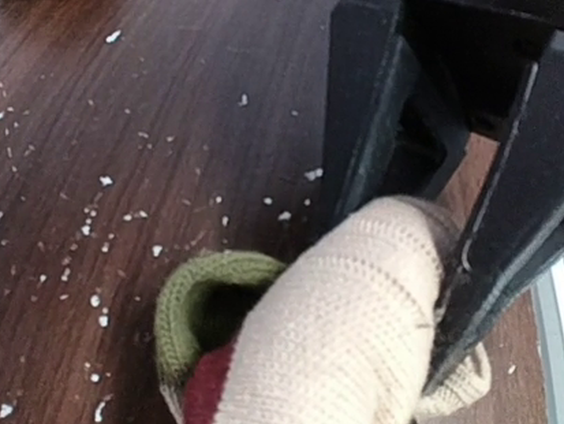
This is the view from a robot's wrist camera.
Quick one: how much further out is the point at x=17, y=103 than the point at x=351, y=342? Use a full sentence.

Along the optical axis, the point at x=17, y=103 is offset behind the point at x=351, y=342 by 0.075 m.

Depth to the point at x=332, y=201, please. Use a full sentence.

The distance between the lens and the point at x=332, y=201 is 0.108 m.

For this image, determine the depth of the point at x=314, y=188. Use a full sentence.

From where the picture was taken, the point at x=314, y=188 is about 0.156 m away.

How far is the point at x=444, y=395 from me, looking through this camera? Use a full sentence.

Measured from the camera, the point at x=444, y=395 is 0.093 m away.

I want to know how far the point at x=362, y=257 is from the camera. Use a full sentence.

The point at x=362, y=257 has a depth from the camera of 0.080 m.

Does the gap between the lens and the point at x=385, y=380 exceed 0.1 m?

No

How far is it from the point at x=351, y=342 over to the point at x=17, y=103? Use a full sentence.

The segment joining the point at x=351, y=342 and the point at x=17, y=103 has a length of 0.142 m.

